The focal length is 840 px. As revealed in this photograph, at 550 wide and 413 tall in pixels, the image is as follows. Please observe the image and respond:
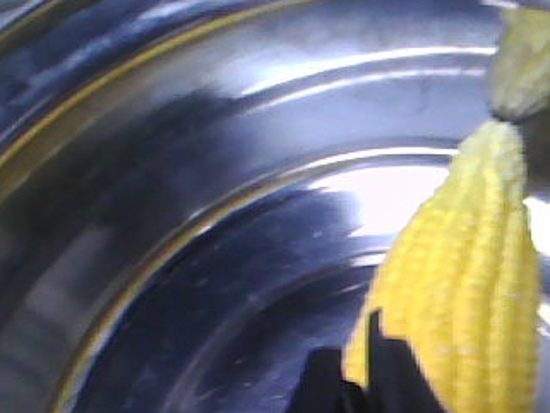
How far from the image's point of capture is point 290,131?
0.240 meters

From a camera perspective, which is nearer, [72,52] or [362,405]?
[362,405]

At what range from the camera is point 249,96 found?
0.753 ft

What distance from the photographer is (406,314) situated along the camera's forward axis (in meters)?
0.182

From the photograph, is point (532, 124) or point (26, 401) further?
point (26, 401)

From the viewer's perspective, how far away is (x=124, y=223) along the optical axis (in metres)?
0.238

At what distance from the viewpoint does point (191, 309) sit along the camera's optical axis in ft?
0.845

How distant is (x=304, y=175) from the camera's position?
9.81 inches

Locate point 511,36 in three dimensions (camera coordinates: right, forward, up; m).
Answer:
(0.056, 0.196, 0.040)

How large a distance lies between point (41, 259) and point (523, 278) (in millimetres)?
121

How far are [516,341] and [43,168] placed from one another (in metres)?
0.120

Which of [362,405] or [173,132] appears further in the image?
[173,132]

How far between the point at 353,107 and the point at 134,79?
0.060 metres

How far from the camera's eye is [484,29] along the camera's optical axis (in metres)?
0.199

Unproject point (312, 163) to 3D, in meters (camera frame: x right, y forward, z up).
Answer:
(0.011, 0.247, 0.013)

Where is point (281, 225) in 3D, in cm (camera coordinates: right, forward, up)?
(0.2, 25.6, -0.6)

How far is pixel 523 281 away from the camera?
18.7 centimetres

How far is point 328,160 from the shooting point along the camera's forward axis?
0.246 metres

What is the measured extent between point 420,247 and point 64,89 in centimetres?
9.4

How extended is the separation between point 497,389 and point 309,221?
93mm

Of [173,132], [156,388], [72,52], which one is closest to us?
[72,52]

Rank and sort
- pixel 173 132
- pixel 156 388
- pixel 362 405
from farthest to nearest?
pixel 156 388 → pixel 173 132 → pixel 362 405

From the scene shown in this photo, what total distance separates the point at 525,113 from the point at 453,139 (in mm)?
25
